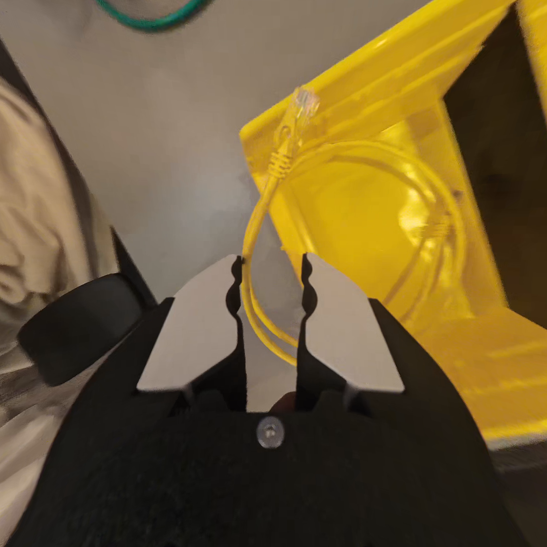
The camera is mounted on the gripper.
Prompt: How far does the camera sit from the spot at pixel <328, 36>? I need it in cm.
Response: 18.6

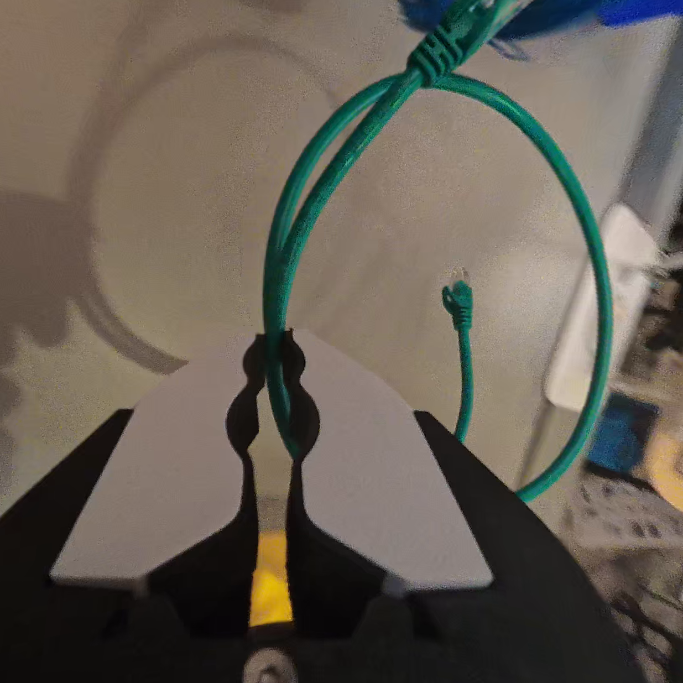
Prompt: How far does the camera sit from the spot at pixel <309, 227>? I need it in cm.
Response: 12.9

